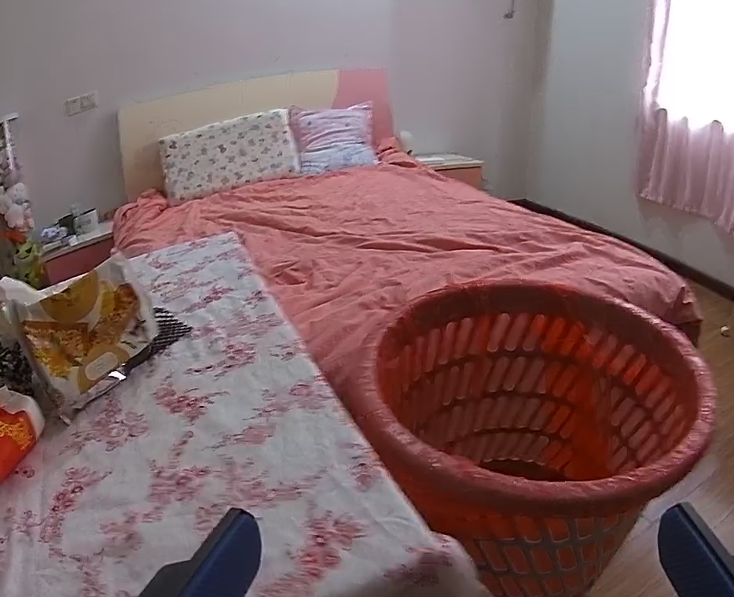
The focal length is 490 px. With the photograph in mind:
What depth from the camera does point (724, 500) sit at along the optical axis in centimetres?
93.1

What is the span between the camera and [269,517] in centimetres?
21.8

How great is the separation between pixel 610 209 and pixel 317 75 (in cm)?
191.2

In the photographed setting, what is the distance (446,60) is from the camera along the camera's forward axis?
2.804 meters

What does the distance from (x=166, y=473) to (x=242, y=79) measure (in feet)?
8.432

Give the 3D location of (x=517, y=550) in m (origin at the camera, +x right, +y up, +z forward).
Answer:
(0.093, -0.162, 0.269)

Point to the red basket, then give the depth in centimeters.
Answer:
(544, 419), 49.4 centimeters

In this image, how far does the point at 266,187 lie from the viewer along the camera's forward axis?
2.186 m

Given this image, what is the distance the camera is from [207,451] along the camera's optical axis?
0.266 metres

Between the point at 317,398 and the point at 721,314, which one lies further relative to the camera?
the point at 721,314

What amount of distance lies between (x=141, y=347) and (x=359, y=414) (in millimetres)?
188

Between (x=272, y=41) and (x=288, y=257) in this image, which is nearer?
(x=288, y=257)

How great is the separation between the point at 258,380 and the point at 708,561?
0.300m

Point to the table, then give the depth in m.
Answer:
[245, 466], 0.253 m

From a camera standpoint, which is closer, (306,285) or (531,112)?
(306,285)

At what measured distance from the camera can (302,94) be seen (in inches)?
96.98

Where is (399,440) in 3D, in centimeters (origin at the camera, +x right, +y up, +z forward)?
(1.8, -8.3, 27.7)

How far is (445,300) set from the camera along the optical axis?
45.1cm

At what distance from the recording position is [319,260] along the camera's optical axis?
127.1 cm
